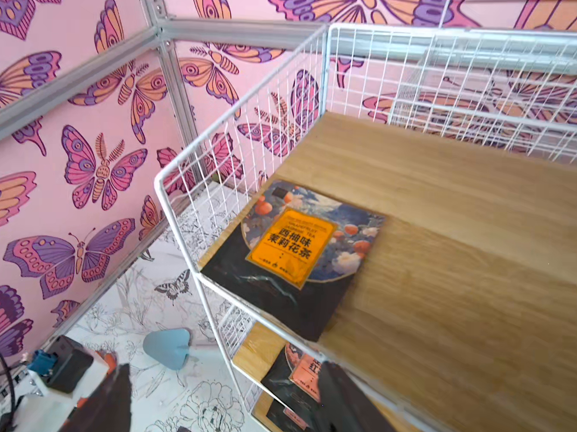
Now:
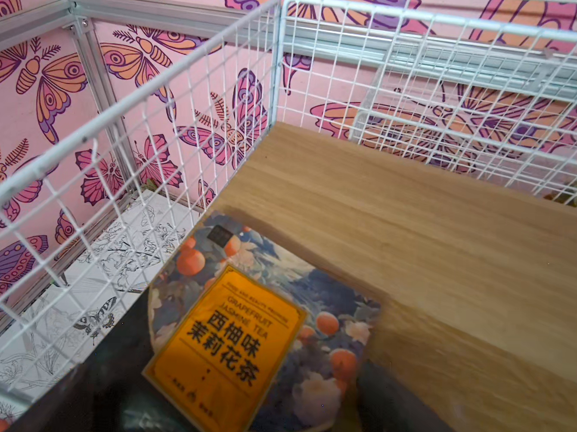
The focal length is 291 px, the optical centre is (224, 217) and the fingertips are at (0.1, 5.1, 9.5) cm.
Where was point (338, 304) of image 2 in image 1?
[357, 220]
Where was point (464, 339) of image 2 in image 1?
[442, 239]
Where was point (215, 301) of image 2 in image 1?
[282, 224]
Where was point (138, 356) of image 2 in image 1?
[241, 252]
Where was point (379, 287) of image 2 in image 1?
[388, 212]
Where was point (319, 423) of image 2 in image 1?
[347, 272]
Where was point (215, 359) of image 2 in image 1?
[285, 248]
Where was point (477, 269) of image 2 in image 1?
[463, 202]
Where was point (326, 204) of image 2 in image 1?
[356, 168]
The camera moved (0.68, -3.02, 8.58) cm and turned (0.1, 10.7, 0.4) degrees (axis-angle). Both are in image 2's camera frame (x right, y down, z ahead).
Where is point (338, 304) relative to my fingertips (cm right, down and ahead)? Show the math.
Same point in image 1: (357, 220)
Lens distortion: small
Without the rotation = (357, 220) rotated by (-0.1, -10.7, -0.4) degrees = (296, 220)
Parallax in y = 220 - 304 = -84 px
Pixels from centre = 220 - 217 = 3 px
Depth = (focal length × move down - pixels from centre × move ahead) / parallax = (291 × (-3.02) - 3 × 8.58) / (-84) = (-878.82 - 25.74) / (-84) = -904.56 / (-84) = 10.8 cm
Right of the camera ≈ 4.3 cm
Down from the camera ≈ 3.0 cm
Offset = (right, down, depth) - fingertips = (4.3, 3.0, 10.8) - (0.1, 5.1, 9.5) = (4.2, -2.1, 1.3) cm
Between the fingers? no
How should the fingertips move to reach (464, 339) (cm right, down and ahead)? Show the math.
Same point in image 1: (442, 239)
Lens distortion: small
Without the rotation = (442, 239) rotated by (-0.1, -10.7, -0.4) degrees = (367, 236)
Parallax in y = 236 - 339 = -103 px
Pixels from centre = 236 - 217 = 19 px
Depth = (focal length × move down - pixels from centre × move ahead) / parallax = (291 × (-3.02) - 19 × 8.58) / (-103) = (-878.82 - 163.02) / (-103) = -1041.84 / (-103) = 10.1 cm
Right of the camera ≈ 8.4 cm
Down from the camera ≈ 4.0 cm
Offset = (right, down, depth) - fingertips = (8.4, 4.0, 10.1) - (0.1, 5.1, 9.5) = (8.3, -1.1, 0.6) cm
Between the fingers? no
